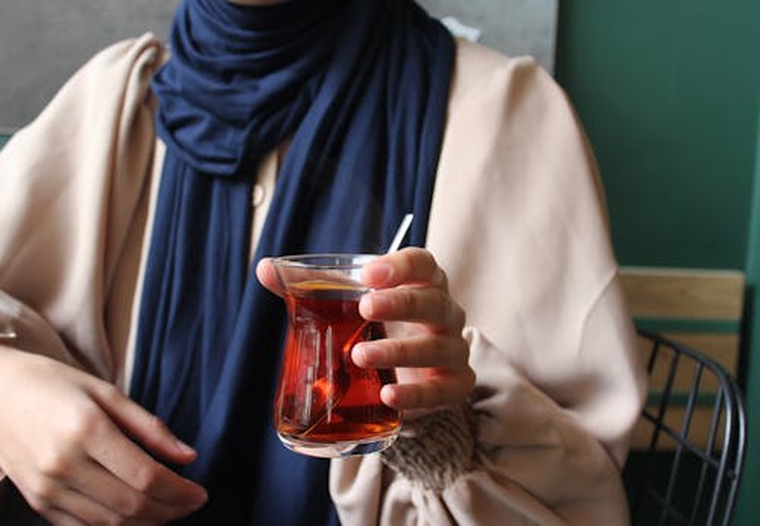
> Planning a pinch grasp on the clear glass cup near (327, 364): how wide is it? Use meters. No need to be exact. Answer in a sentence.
The width of the clear glass cup near (327, 364) is 0.05 meters.
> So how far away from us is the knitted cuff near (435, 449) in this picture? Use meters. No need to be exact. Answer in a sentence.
From where the picture was taken, the knitted cuff near (435, 449) is about 0.54 meters away.
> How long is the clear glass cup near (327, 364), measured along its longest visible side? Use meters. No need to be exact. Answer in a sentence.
Tip to tip, the clear glass cup near (327, 364) measures about 0.09 meters.
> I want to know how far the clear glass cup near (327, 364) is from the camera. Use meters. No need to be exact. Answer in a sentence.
The clear glass cup near (327, 364) appears at a camera distance of 0.48 meters.
